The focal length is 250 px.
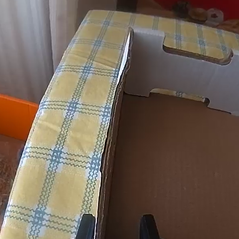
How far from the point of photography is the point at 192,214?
0.148 metres

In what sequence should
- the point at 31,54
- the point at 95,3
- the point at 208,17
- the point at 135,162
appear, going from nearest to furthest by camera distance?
the point at 135,162
the point at 31,54
the point at 95,3
the point at 208,17

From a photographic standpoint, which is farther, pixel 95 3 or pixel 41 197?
pixel 95 3

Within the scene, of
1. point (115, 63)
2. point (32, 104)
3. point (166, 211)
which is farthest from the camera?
point (32, 104)

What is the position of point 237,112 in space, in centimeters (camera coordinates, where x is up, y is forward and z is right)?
(0.9, 20.6, 10.5)

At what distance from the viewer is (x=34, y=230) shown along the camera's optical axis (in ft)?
0.466

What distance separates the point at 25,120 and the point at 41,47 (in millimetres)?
138

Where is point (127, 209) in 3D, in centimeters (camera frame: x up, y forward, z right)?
(-5.6, 14.7, 0.5)

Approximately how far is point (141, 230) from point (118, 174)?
61mm

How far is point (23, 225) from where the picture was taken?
0.143 m

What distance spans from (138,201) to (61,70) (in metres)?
0.146

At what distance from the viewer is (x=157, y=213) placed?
0.147 meters

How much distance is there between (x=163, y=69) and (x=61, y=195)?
0.389 ft

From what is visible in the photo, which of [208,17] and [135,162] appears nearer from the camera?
[135,162]

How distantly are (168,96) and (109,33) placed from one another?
117mm

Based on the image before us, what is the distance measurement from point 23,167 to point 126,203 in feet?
0.263

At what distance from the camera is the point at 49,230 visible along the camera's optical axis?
14.3cm

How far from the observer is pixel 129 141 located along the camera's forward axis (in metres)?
0.179

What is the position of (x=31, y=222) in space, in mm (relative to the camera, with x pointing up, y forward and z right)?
(-66, 145, -58)

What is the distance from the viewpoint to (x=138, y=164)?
16.8 cm

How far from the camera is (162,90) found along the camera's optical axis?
8.02 inches

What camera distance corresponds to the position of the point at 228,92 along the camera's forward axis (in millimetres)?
193

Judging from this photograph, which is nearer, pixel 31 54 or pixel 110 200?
pixel 110 200
